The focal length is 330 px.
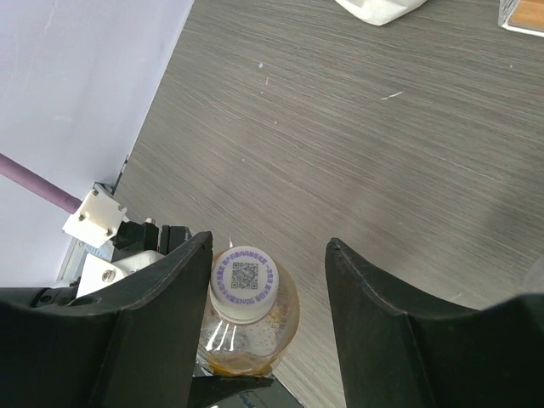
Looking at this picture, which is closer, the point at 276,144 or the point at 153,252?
the point at 153,252

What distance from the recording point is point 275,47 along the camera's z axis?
479 millimetres

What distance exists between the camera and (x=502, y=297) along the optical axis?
11.93 inches

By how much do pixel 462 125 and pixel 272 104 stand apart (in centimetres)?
24.5

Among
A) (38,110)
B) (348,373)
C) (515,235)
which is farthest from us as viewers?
(38,110)

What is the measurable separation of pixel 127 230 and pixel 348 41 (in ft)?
1.233

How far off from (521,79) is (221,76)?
397 millimetres

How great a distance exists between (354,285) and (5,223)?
752 mm

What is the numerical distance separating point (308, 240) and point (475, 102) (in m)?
0.234

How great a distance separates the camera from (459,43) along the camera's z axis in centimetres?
34.5

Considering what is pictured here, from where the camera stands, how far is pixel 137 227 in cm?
15.7

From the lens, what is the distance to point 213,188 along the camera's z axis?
1.700ft

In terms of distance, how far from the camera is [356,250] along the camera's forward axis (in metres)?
0.383

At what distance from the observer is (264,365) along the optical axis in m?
0.174

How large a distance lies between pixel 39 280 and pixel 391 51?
0.824 meters

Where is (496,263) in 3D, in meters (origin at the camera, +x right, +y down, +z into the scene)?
(0.209, 0.056, 0.308)

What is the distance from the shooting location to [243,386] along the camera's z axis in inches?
9.09

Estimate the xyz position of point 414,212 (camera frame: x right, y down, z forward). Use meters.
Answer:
(0.150, 0.009, 0.353)

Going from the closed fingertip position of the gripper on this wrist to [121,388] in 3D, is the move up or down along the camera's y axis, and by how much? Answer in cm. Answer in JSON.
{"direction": "down", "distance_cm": 2.0}

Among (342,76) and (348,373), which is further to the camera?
(342,76)

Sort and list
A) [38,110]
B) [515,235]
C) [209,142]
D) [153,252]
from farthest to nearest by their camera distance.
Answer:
[38,110] → [209,142] → [515,235] → [153,252]

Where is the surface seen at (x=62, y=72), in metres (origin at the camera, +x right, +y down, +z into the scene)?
(-0.362, -0.225, 0.565)

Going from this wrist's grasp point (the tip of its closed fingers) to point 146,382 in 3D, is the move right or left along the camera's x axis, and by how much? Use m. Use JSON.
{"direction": "left", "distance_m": 0.027}

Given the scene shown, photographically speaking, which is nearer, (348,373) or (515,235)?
(348,373)

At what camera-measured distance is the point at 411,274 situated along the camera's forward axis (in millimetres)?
348

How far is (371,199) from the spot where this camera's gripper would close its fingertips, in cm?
25.8

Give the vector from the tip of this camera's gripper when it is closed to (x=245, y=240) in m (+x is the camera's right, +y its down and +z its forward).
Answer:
(-0.037, 0.035, 0.325)
